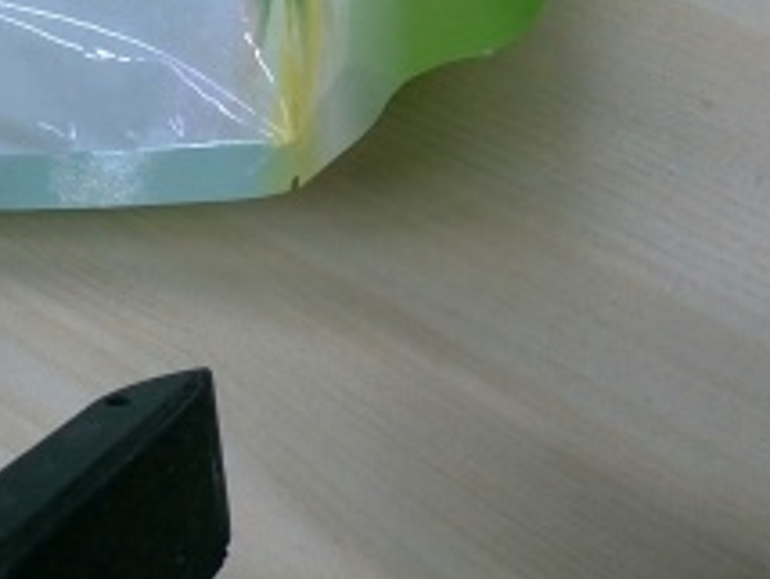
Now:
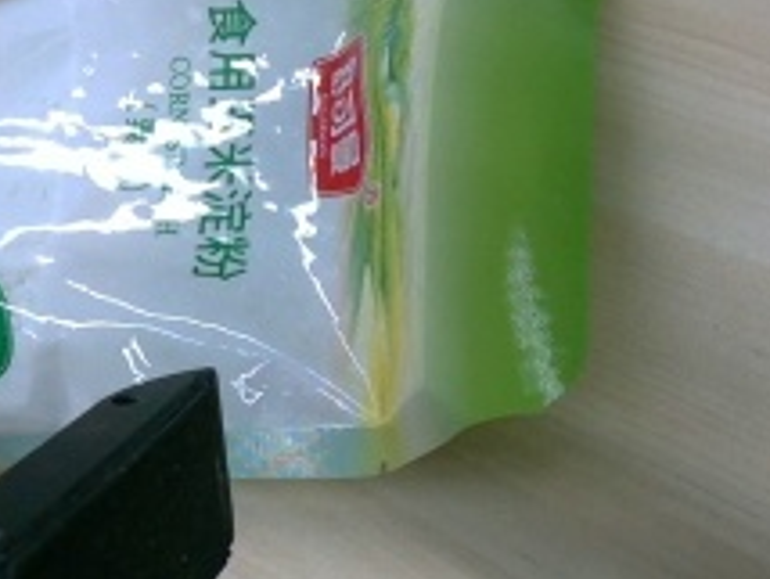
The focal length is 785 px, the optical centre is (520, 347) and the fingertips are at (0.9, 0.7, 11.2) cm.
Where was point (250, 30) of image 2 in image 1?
out of view
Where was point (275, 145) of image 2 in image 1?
out of view
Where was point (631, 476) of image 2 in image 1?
[564, 227]
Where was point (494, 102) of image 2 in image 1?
out of view
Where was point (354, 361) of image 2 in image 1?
[263, 70]
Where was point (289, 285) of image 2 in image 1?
out of view
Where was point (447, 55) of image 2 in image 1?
out of view
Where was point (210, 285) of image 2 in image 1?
out of view
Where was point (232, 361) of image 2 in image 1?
[110, 67]
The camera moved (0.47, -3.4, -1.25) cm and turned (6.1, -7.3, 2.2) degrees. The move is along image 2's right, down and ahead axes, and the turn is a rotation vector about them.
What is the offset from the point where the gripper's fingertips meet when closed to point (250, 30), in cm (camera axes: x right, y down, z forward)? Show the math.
Same point in image 1: out of view, so can't triangulate
Depth ≈ 18.4 cm
Right of the camera = (x − centre x) × depth ÷ focal length = (250 − 520) × 18.4 ÷ 785 = -6.3 cm
Down from the camera = (y − centre y) × depth ÷ focal length = (30 − 347) × 18.4 ÷ 785 = -7.4 cm
From the fingertips = (right, down, depth) − fingertips = (-6.3, -7.4, 18.4) − (0.9, 0.7, 11.2) = (-7.2, -8.1, 7.2) cm
Between the fingers? no
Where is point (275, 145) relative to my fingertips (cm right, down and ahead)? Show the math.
Same point in image 1: out of view, so can't triangulate
Depth ≈ 17.6 cm
Right of the camera = (x − centre x) × depth ÷ focal length = (275 − 520) × 17.6 ÷ 785 = -5.5 cm
Down from the camera = (y − centre y) × depth ÷ focal length = (145 − 347) × 17.6 ÷ 785 = -4.5 cm
From the fingertips = (right, down, depth) − fingertips = (-5.5, -4.5, 17.6) − (0.9, 0.7, 11.2) = (-6.4, -5.2, 6.4) cm
Between the fingers? no
